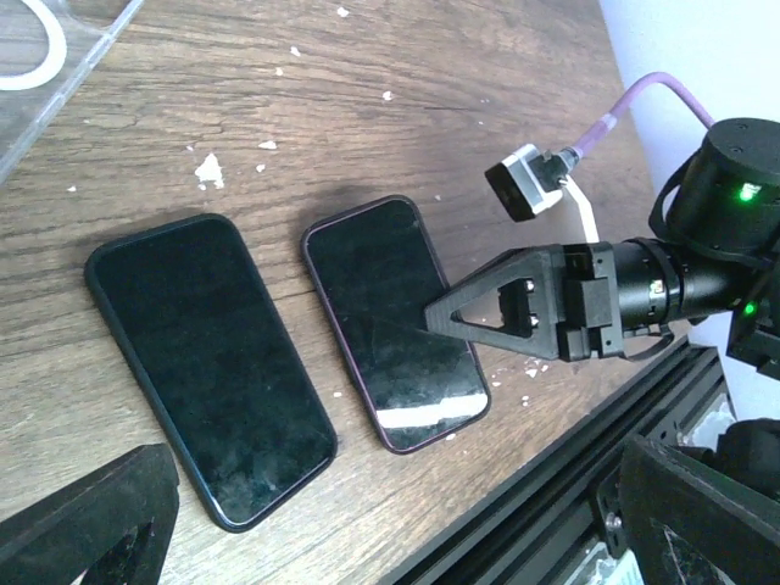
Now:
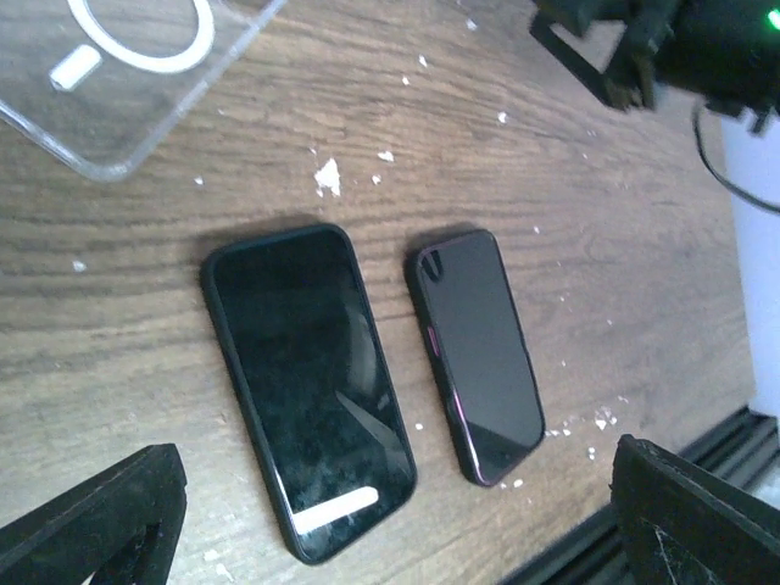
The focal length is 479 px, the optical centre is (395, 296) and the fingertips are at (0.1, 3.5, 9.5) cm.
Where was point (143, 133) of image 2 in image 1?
[3, 149]
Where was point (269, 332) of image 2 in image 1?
[162, 321]
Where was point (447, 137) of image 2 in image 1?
[331, 120]
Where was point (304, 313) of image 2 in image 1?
[196, 300]
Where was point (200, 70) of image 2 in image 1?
[54, 83]
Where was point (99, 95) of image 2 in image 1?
out of view
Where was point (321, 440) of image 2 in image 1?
[230, 415]
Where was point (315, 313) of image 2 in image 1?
[207, 299]
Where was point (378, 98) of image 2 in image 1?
[252, 91]
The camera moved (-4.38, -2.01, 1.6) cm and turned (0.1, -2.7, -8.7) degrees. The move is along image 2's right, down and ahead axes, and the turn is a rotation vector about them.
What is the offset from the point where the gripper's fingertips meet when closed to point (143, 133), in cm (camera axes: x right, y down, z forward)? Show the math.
In image 1: (3, 149)
Lens distortion: small
With the camera's turn undone = (3, 149) rotated by (-0.1, 2.7, 8.7) degrees = (65, 101)
Shift in x = 65 - 143 = -78 px
Pixels from centre = 65 - 395 = -330 px
Depth = (focal length * move right - pixels from centre * move ahead) / shift = (479 * (-4.38) - (-330) * 1.6) / (-78) = (-2098.02 - (-528)) / (-78) = -1570.02 / (-78) = 20.1 cm
Right of the camera = (x - centre x) * depth / focal length = (143 - 395) * 20.1 / 479 = -10.6 cm
Down from the camera = (y - centre y) * depth / focal length = (133 - 296) * 20.1 / 479 = -6.8 cm
Offset = (right, down, depth) - fingertips = (-10.6, -6.8, 20.1) - (0.1, 3.5, 9.5) = (-10.7, -10.3, 10.6) cm
Would the fingertips close on that exact spot? no
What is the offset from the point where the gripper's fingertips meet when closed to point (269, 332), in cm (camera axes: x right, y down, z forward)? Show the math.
In image 1: (162, 321)
Lens distortion: small
With the camera's turn undone = (162, 321) rotated by (-0.1, 2.7, 8.7) degrees = (188, 288)
Shift in x = 188 - 269 = -81 px
Pixels from centre = 188 - 395 = -207 px
Depth = (focal length * move right - pixels from centre * move ahead) / shift = (479 * (-4.38) - (-207) * 1.6) / (-81) = (-2098.02 - (-331.2)) / (-81) = -1766.82 / (-81) = 21.8 cm
Right of the camera = (x - centre x) * depth / focal length = (269 - 395) * 21.8 / 479 = -5.7 cm
Down from the camera = (y - centre y) * depth / focal length = (332 - 296) * 21.8 / 479 = 1.6 cm
Offset = (right, down, depth) - fingertips = (-5.7, 1.6, 21.8) - (0.1, 3.5, 9.5) = (-5.8, -1.9, 12.3) cm
Would the fingertips close on that exact spot? no
